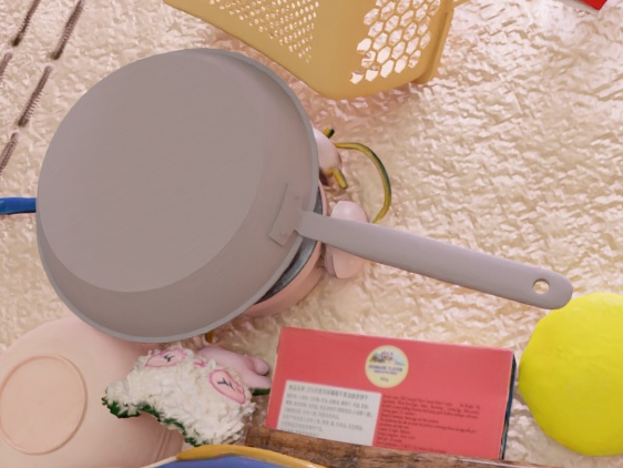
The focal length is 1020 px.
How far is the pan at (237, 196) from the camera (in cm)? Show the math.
Edge pixels: (81, 320), (568, 280)
Physical size ≈ 29.5 cm
Size in the image = sqrt((568 - 81)^2 + (320 - 280)^2) = 489 px
Depth = focal length * physical size / size in the image = 1020 * 29.5 / 489 = 61.5 cm
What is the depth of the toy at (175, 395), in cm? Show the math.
Edge pixels: (103, 394), (266, 393)
Physical size ≈ 10.2 cm
Size in the image = sqrt((266 - 103)^2 + (394 - 393)^2) = 163 px
Depth = focal length * physical size / size in the image = 1020 * 10.2 / 163 = 63.8 cm
